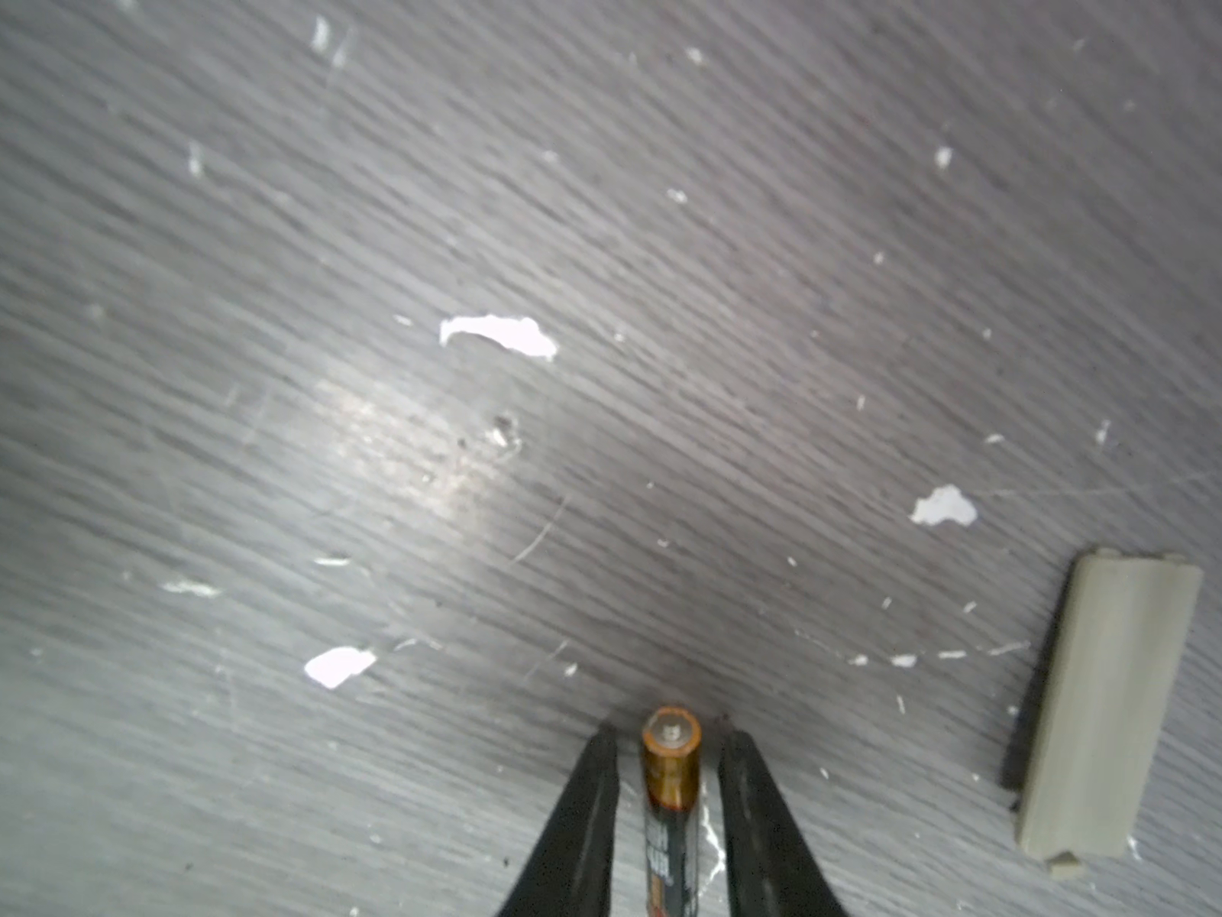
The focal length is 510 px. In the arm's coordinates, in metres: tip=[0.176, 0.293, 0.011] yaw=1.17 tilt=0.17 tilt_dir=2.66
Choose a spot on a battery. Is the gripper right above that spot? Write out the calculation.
Battery: at (673, 730)
Where the gripper would land: (667, 758)
Gap right in the image ~ 0.001 m
Gap up in the image ~ 0.007 m
Image right, in the arm's axes = (cos(yaw), sin(yaw)) = (cos(1.17), sin(1.17)) = (0.390, 0.921)
Image up, in the arm's axes = (-sin(yaw), cos(yaw)) = (-0.921, 0.390)
Move = gap right * image right + gap up * image up = 0.001 * (0.390, 0.921) + 0.007 * (-0.921, 0.390) = (-0.006, 0.004) m
New position = tip + move = (0.176, 0.293) + (-0.006, 0.004) = (0.170, 0.297) m
Length of the move = sqrt((-0.006)**2 + 0.004**2) = 0.007 m
Lined up (within 0.02 m)? 0.007 < 0.02, so yes
